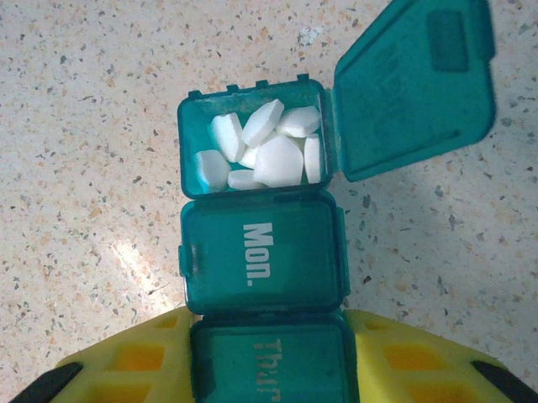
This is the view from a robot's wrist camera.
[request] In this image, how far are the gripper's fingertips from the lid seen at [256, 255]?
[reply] around 1.1 inches
